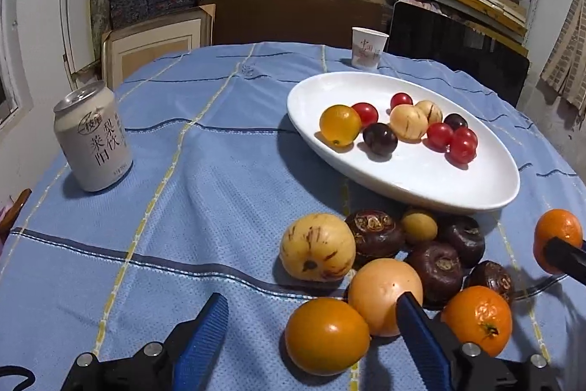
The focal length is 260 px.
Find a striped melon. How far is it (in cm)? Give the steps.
Pixel: (316, 248)
Endpoints: (279, 247), (355, 247)
Size in pixels = 355 - 279 = 76 px
Actual size ~ 4.1 cm
Depth = focal length * actual size / size in pixels = 260 * 4.1 / 76 = 14.0 cm
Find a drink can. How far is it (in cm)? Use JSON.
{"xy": [94, 137], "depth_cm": 14.6}
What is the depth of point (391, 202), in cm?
20.3
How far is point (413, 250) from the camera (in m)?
0.157
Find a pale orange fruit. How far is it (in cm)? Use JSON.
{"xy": [382, 290], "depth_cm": 12.6}
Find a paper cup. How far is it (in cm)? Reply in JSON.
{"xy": [367, 47], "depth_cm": 39.6}
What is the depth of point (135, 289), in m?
0.135
